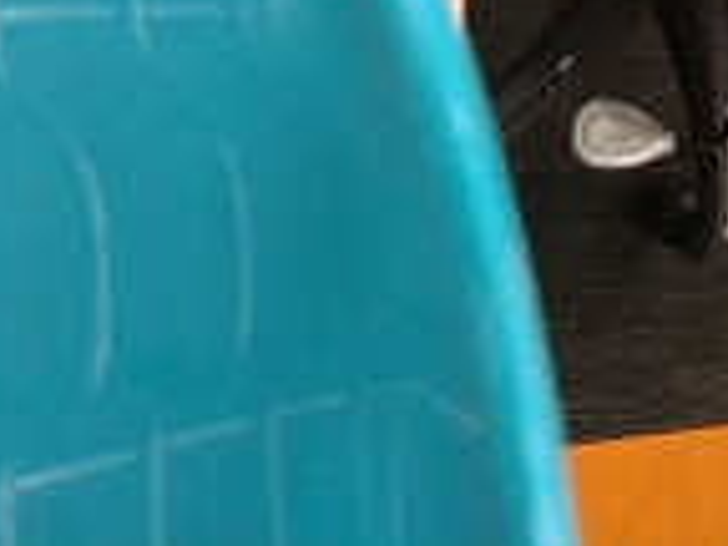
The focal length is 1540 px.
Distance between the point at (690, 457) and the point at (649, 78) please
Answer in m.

The point at (649, 78) lies at a distance from the point at (690, 457) of about 0.39 metres.

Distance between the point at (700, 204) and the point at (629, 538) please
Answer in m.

The point at (629, 538) lies at a distance from the point at (700, 204) of about 0.35 metres.

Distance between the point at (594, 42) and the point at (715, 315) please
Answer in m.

The point at (715, 315) lies at a distance from the point at (594, 42) of about 0.42 metres.

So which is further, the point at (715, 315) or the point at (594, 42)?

Comparing how far the point at (715, 315) and the point at (594, 42) are from the camera, the farther is the point at (715, 315).

